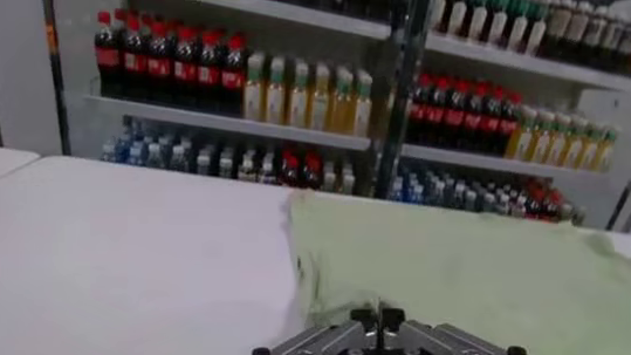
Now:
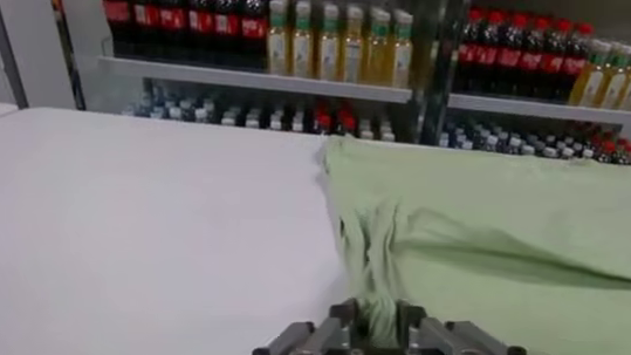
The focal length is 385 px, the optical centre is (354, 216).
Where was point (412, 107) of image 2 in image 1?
[370, 154]
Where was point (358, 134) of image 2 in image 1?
[322, 176]
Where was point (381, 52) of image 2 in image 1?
[344, 106]
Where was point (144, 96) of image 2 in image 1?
[124, 131]
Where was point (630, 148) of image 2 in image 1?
[556, 197]
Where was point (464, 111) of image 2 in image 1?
[415, 160]
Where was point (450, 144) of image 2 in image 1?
[403, 188]
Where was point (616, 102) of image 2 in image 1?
[543, 158]
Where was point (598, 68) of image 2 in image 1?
[528, 130]
